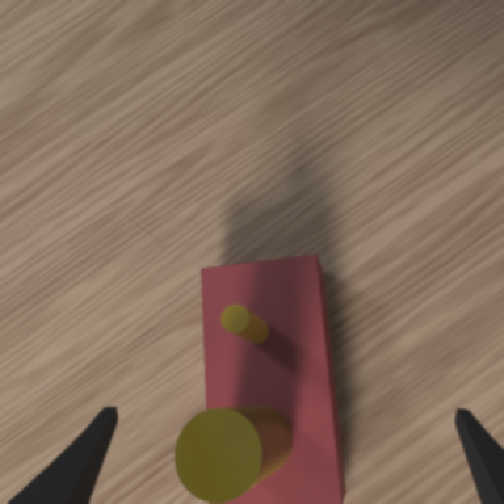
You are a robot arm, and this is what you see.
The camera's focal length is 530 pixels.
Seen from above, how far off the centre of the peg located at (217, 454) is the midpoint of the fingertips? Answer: 1 inch
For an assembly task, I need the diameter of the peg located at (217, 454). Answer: 1 inch
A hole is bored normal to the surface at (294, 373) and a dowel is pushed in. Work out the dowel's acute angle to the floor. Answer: 90°
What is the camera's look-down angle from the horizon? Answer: 70°
